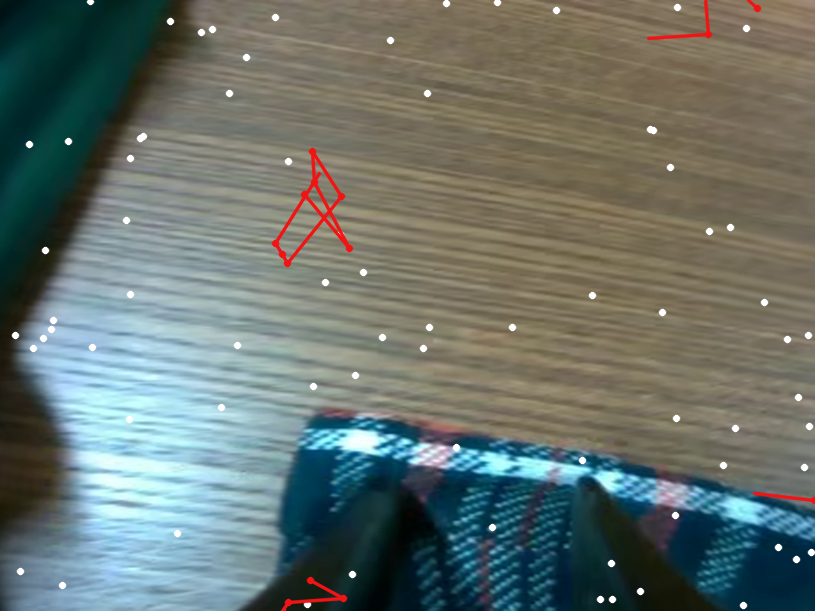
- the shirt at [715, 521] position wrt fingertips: Right: 4.3 cm, then down: 1.1 cm, then forward: 0.7 cm.
